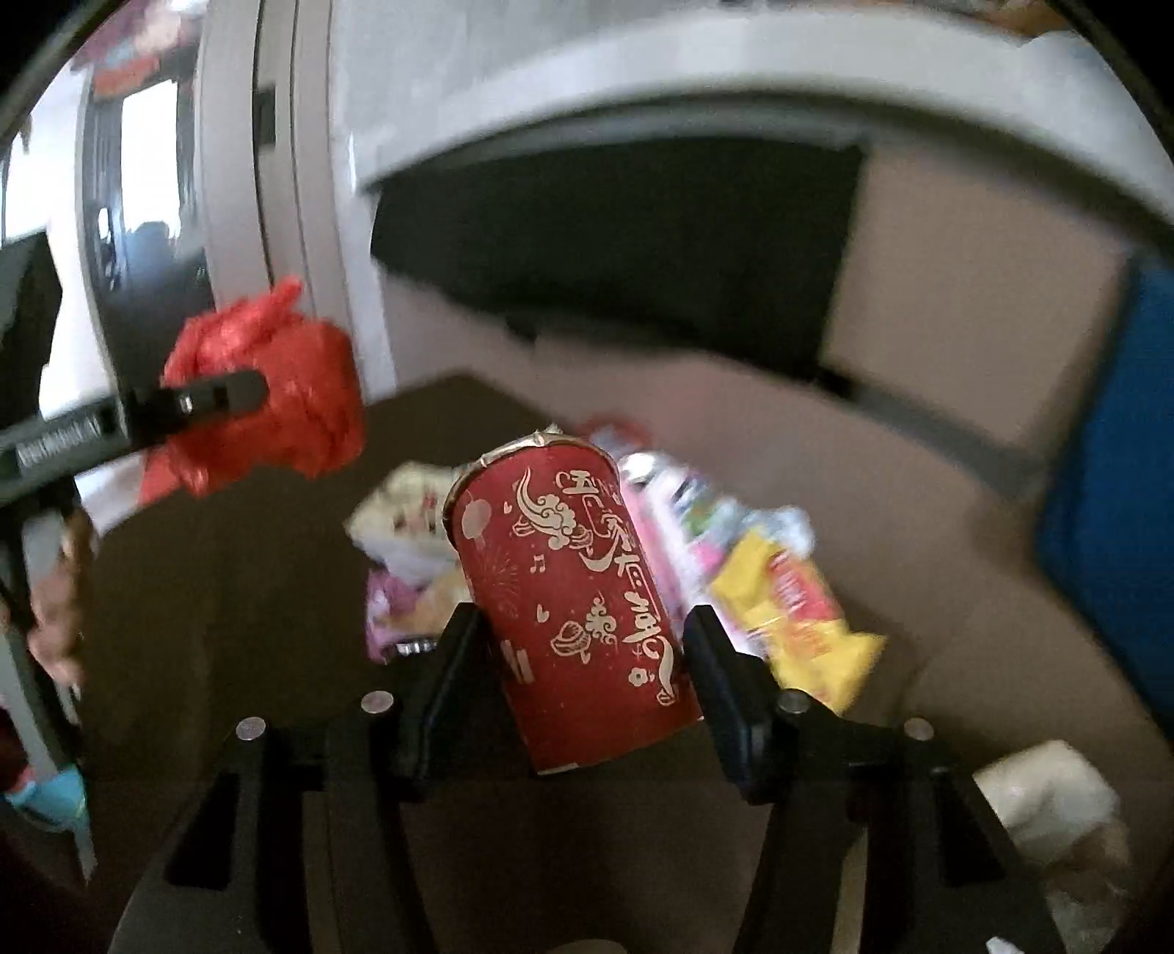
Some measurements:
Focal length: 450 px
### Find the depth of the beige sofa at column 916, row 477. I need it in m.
roughly 0.213 m

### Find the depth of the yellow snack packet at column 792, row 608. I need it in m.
roughly 0.226 m

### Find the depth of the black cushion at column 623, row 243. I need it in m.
roughly 0.281 m

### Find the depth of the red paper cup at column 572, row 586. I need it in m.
roughly 0.110 m

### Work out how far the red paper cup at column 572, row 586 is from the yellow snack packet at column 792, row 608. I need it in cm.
roughly 16.9 cm

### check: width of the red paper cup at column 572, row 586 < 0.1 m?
yes

